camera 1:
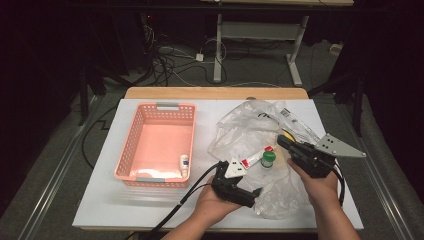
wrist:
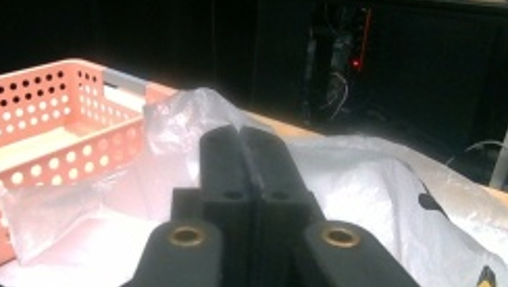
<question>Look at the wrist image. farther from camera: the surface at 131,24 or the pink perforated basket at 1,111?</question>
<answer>The surface at 131,24.</answer>
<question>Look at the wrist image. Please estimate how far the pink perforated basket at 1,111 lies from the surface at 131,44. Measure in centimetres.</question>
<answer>117.6cm.</answer>
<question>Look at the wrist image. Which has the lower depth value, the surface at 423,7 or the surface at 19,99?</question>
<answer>The surface at 19,99.</answer>
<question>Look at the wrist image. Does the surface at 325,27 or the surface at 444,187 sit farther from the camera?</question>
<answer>The surface at 325,27.</answer>
